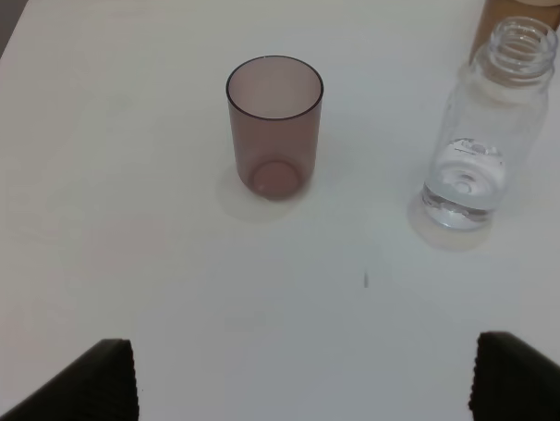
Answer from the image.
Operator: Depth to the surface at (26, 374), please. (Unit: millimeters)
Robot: 366mm
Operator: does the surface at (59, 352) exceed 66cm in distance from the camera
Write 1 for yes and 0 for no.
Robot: 0
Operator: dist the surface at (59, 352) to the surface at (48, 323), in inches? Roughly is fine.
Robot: 1in
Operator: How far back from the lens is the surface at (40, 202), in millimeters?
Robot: 458mm
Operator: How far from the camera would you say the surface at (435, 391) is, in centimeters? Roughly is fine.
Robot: 36cm
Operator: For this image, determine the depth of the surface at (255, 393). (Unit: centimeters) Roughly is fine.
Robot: 36cm
